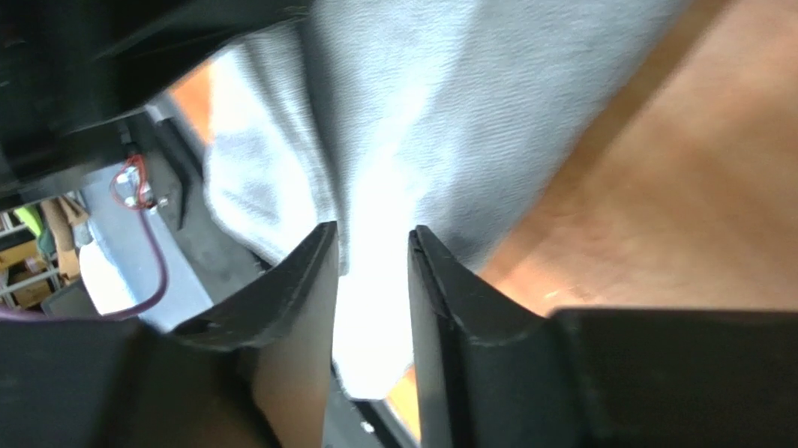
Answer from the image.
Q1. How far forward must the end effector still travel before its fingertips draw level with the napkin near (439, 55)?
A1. About 37 mm.

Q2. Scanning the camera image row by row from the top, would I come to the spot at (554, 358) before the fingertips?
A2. No.

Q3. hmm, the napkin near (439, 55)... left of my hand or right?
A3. Right.

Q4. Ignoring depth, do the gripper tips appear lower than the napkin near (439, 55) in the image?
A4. Yes.

